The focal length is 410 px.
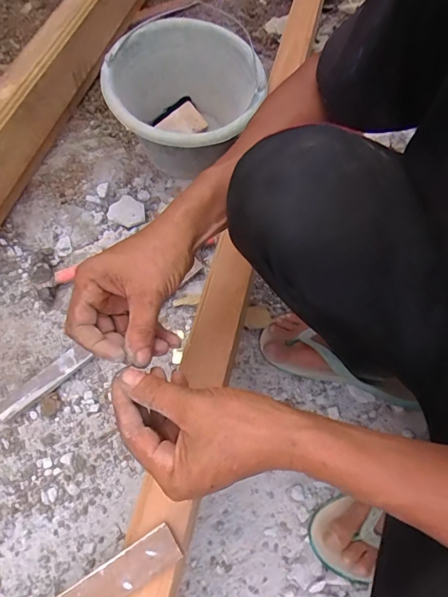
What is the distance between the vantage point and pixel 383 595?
13.37 inches

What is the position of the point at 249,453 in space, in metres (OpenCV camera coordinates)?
(0.017, 0.102, 0.268)

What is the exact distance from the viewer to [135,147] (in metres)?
0.799

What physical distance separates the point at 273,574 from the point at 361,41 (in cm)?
59.8

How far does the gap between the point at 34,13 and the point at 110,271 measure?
3.394 ft

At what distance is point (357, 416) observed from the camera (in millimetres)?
632

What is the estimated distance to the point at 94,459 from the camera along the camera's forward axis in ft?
1.871

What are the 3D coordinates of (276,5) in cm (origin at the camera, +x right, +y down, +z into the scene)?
(13.9, -76.9, 106.7)

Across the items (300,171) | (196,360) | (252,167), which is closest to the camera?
(300,171)

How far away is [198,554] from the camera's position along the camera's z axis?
1.701ft

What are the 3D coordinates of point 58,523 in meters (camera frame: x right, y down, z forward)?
(-0.215, 0.292, 0.528)

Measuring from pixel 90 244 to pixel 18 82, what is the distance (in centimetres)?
28.2

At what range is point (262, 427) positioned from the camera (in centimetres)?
26.7

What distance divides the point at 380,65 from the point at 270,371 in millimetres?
453

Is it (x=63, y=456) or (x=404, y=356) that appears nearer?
(x=404, y=356)

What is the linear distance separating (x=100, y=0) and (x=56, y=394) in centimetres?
81.0

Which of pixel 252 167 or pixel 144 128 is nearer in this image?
pixel 252 167

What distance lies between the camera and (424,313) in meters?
0.324

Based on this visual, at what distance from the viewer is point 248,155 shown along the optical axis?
321 millimetres

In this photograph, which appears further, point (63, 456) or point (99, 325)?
point (63, 456)

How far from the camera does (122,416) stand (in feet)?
0.974

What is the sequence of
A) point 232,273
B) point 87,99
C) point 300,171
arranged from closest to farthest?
1. point 300,171
2. point 232,273
3. point 87,99
